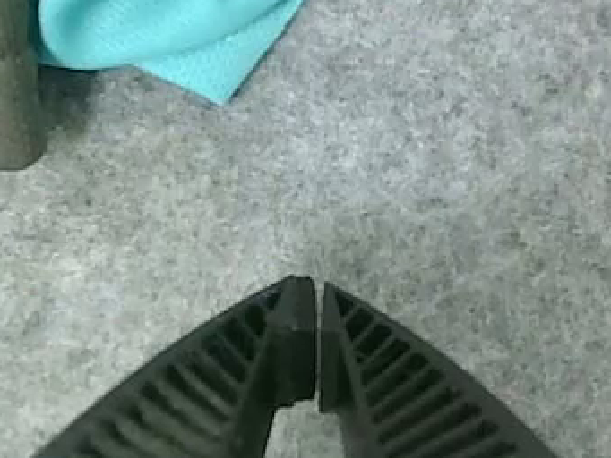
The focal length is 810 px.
- the point at (42, 355) distance to camera: 14.1 centimeters.
- estimated depth of the point at (321, 253): 13.8 centimeters.
- the point at (153, 65)–the point at (42, 355) distance: 5.2 centimeters.
- lens-to-point at (52, 340) distance: 14.1 centimeters.
- the point at (445, 367) to the point at (366, 263) straight line: 3.4 centimeters.
- distance to the point at (146, 249) minus distance to the point at (445, 367): 3.3 centimeters.
- the point at (153, 65) depth value: 13.3 centimeters.
